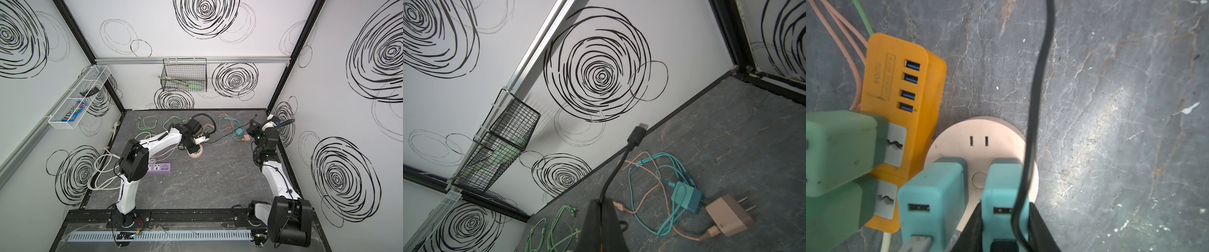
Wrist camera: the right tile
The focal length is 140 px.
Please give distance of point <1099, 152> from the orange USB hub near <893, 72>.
19.5 cm
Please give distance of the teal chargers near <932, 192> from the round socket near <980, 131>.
5.1 cm
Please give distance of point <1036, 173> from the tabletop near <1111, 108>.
9.4 cm
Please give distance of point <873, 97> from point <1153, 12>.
24.4 cm
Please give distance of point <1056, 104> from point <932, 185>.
11.9 cm
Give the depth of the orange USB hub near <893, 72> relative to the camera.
11.0 cm
